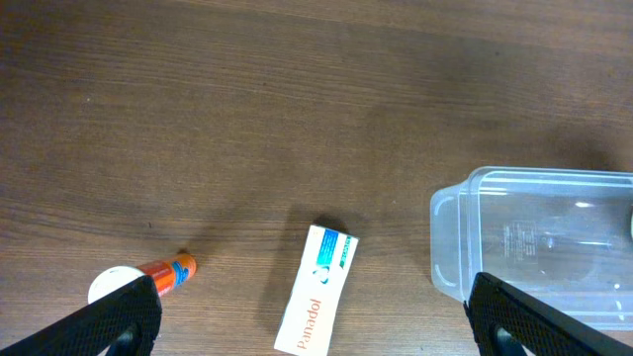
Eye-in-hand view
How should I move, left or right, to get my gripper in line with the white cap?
Pretty sure it's left.

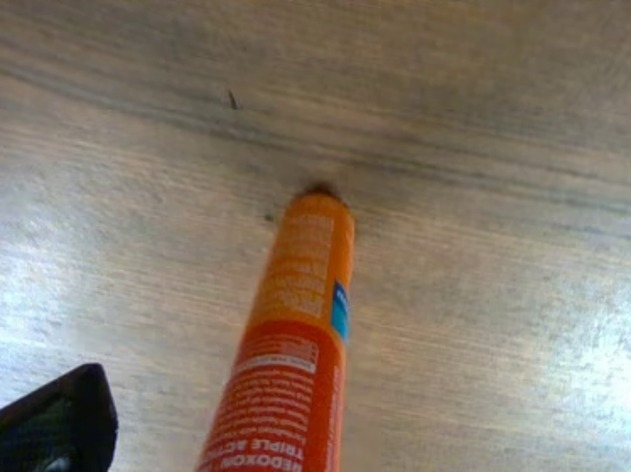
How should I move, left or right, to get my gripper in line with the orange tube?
Pretty sure it's left.

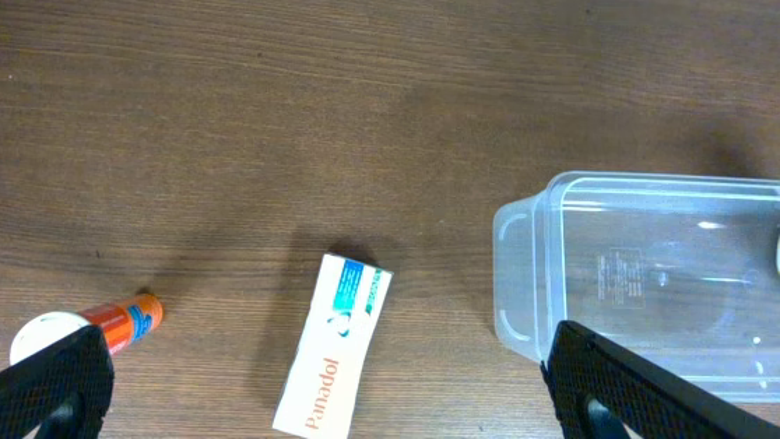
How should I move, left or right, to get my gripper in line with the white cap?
Pretty sure it's left.

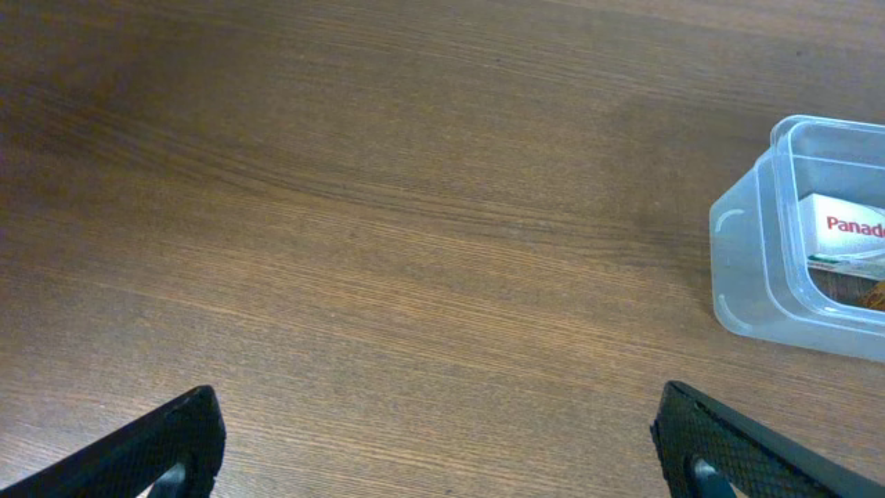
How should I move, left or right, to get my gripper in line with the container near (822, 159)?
Pretty sure it's right.

